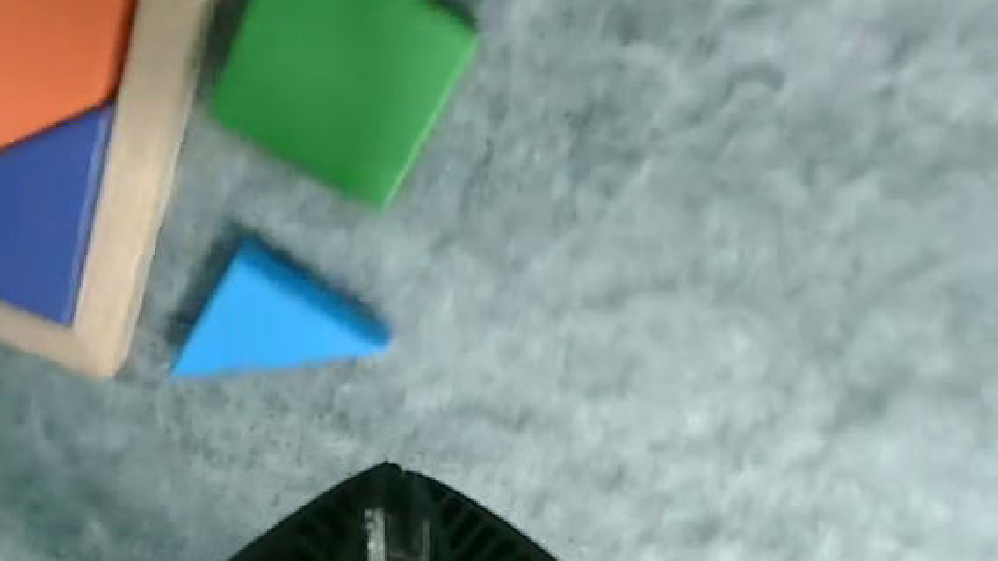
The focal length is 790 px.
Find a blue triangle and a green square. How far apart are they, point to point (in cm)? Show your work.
Blue triangle: pixel (0, 225), depth ≈ 15.1 cm
Green square: pixel (343, 67), depth ≈ 13.3 cm
Offset across the image ≈ 7.2 cm
Depth offset = 15.1 - 13.3 = 1.8 cm
Straight-line distance = √(offset across the image² + depth offset²) = √(7.2² + 1.8²) = 7.4 cm
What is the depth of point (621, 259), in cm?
15.6
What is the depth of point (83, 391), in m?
0.181
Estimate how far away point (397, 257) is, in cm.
16.0
